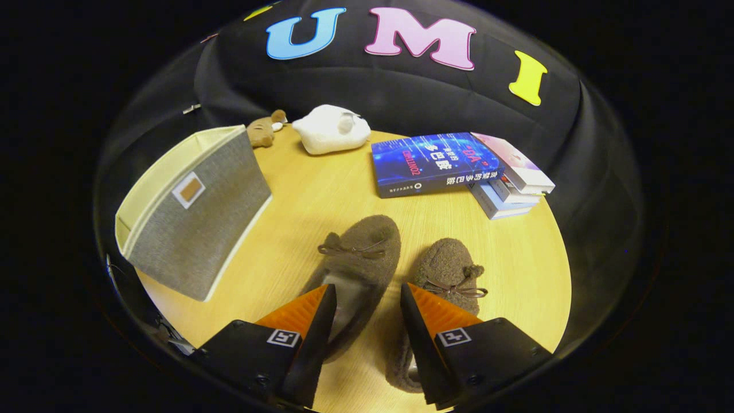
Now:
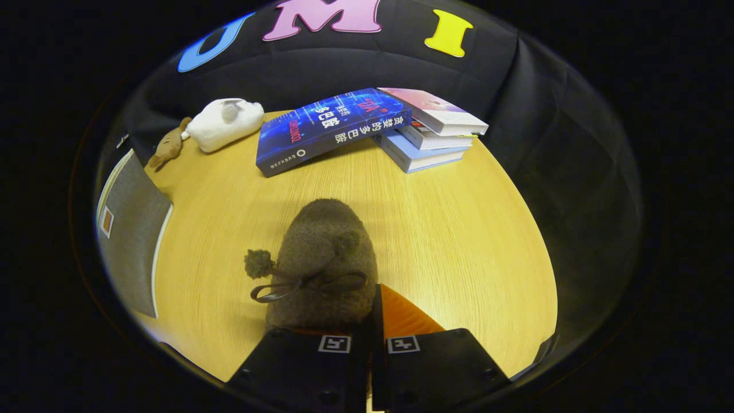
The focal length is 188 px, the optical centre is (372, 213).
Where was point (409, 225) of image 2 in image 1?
[489, 260]
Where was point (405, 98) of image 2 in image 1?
[496, 151]
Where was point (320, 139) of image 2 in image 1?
[436, 178]
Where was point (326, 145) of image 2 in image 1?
[438, 184]
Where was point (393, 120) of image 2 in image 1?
[490, 174]
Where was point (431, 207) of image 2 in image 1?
[504, 249]
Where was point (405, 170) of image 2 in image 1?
[489, 216]
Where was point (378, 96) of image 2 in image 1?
[476, 145]
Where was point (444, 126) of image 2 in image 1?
[525, 185]
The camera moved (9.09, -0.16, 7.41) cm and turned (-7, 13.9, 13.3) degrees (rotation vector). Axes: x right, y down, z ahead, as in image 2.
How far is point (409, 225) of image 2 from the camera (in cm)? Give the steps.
Match in image 1: (489, 260)
Lens distortion: too large to triangulate
Depth ≈ 24.1 cm
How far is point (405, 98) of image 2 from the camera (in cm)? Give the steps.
Match in image 1: (496, 151)
Lens distortion: too large to triangulate
Depth ≈ 32.0 cm
